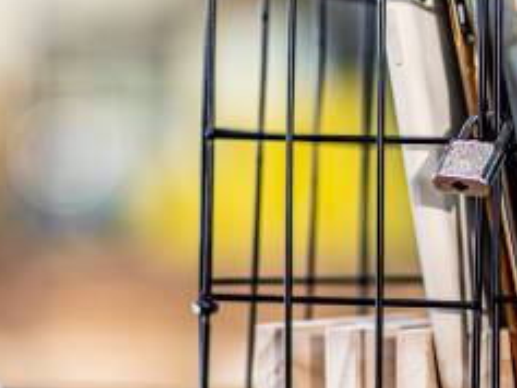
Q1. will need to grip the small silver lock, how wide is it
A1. 1.7 centimetres.

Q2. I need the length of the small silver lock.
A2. 2.7 centimetres.

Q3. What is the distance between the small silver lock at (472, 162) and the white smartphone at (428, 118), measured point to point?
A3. 3.6 centimetres.

